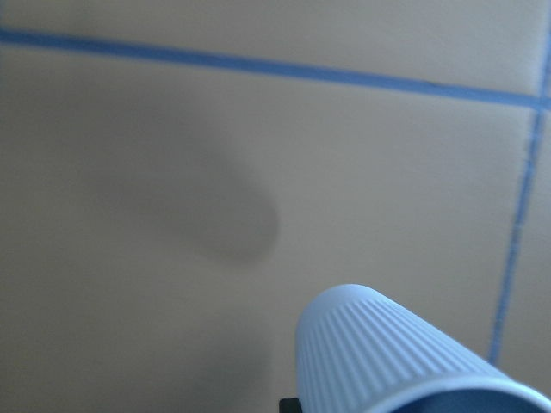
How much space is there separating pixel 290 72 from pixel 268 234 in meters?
0.114

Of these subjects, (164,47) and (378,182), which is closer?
(164,47)

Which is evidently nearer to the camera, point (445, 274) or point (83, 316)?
point (83, 316)

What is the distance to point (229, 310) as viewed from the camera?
11.40 inches

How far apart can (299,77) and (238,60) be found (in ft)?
0.139

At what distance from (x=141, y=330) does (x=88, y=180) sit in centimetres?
10.9

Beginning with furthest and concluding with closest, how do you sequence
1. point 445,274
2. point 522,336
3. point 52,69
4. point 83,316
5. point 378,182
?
point 522,336 > point 445,274 > point 378,182 > point 83,316 > point 52,69

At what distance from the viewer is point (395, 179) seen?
303 millimetres

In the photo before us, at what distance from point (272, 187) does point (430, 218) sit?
0.129 m

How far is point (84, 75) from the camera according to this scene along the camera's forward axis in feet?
0.816

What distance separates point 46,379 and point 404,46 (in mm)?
341

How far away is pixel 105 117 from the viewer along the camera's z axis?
0.255 meters

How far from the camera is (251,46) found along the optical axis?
0.267m

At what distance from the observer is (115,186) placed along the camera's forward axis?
0.860ft

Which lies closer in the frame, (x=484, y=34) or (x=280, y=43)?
(x=280, y=43)

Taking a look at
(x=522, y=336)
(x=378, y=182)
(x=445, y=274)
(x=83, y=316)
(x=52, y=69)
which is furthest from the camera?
(x=522, y=336)

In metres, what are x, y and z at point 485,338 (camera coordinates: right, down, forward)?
(0.178, 0.110, 0.339)

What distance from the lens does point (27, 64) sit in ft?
0.792

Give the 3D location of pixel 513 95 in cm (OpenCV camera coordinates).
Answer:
(18.7, -8.9, 31.4)

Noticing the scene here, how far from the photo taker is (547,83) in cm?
31.9

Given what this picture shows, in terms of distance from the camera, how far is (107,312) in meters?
0.272

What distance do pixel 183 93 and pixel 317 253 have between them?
5.76 inches

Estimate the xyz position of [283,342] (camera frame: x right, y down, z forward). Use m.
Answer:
(0.006, 0.101, 0.302)
